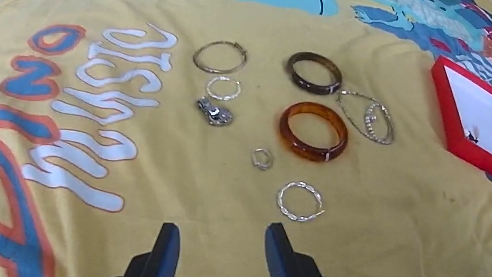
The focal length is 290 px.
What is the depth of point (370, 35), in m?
0.435
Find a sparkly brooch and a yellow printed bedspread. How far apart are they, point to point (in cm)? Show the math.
Sparkly brooch: at (213, 115), depth ≈ 29.3 cm
Yellow printed bedspread: at (366, 261), depth ≈ 20.7 cm
Offset across the image ≈ 18.4 cm
Depth offset = 29.3 − 20.7 = 8.6 cm
Straight-line distance = √(offset across the image² + depth offset²) = √(18.4² + 8.6²) = 20.3 cm
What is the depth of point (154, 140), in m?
0.260
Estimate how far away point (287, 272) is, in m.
0.085
